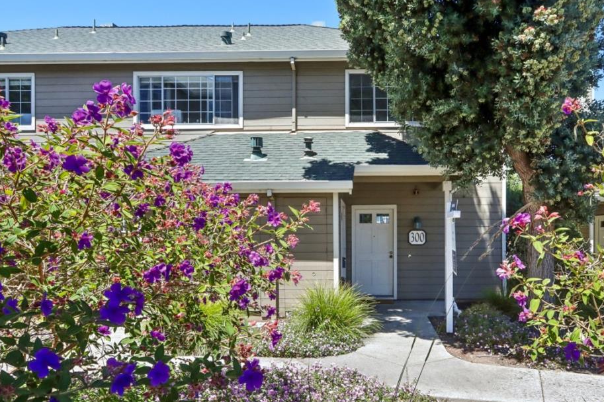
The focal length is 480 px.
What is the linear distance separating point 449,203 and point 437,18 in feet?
9.86

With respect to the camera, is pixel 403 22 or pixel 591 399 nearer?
pixel 591 399

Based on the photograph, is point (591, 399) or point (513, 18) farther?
point (513, 18)

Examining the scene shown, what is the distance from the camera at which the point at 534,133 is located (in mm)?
6758

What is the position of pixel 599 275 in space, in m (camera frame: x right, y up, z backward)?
(1.81, -0.45, -2.69)

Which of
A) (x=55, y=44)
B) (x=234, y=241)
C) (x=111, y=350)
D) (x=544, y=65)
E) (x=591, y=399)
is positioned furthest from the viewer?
(x=55, y=44)

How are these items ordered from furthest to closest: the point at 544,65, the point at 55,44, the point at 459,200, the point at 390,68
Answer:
the point at 55,44 → the point at 459,200 → the point at 390,68 → the point at 544,65

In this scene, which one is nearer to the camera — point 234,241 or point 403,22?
point 234,241

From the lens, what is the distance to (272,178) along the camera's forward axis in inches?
367

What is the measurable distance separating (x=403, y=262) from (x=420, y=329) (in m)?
3.36

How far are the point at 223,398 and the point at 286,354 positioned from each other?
3231 millimetres

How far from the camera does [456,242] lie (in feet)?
35.9

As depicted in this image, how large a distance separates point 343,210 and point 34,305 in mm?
8260

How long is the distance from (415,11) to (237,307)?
18.4 ft

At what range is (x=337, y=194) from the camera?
9441 mm

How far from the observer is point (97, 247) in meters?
2.88

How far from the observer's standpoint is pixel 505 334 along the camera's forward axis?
283 inches

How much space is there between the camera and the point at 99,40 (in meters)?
14.1

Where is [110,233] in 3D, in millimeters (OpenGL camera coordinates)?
(-1134, -206, -3071)

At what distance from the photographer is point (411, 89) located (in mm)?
7389

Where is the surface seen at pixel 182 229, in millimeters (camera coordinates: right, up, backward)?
(-822, -206, -3528)

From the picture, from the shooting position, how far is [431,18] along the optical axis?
6941mm

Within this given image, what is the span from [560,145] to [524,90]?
1.21 metres
